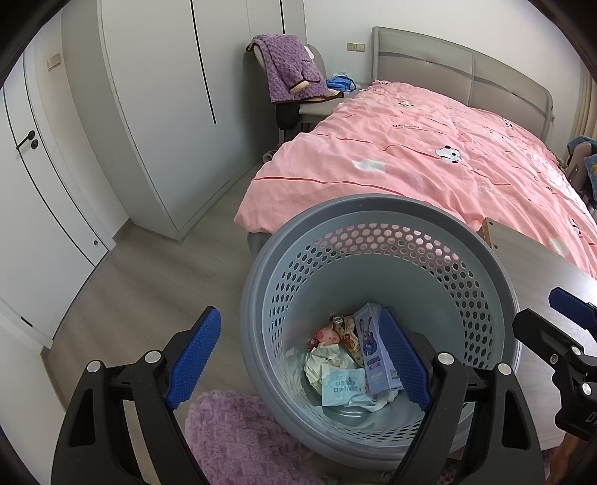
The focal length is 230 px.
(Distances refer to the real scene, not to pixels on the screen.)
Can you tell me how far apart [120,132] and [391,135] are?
1.032 metres

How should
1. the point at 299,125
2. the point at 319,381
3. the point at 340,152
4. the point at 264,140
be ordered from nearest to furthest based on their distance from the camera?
the point at 319,381
the point at 340,152
the point at 299,125
the point at 264,140

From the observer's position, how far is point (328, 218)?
24.0 centimetres

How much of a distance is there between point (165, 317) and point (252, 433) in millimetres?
836

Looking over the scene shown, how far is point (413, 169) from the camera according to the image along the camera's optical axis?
0.439 metres

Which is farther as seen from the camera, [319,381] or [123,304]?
[123,304]

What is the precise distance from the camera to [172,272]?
3.321ft

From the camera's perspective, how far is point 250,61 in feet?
3.474

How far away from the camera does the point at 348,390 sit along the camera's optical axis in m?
0.290

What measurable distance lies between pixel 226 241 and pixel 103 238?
2.906ft

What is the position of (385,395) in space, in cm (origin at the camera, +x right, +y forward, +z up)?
(13.8, 30.2, -22.6)

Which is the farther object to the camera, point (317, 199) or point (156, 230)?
point (156, 230)

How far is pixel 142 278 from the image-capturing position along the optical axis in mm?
998

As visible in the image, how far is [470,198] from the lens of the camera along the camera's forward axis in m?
0.401

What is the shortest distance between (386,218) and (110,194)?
5.078 feet

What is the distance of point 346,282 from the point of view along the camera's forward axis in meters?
0.327

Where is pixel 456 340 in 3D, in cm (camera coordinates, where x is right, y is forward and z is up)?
(19.7, 22.7, -10.8)
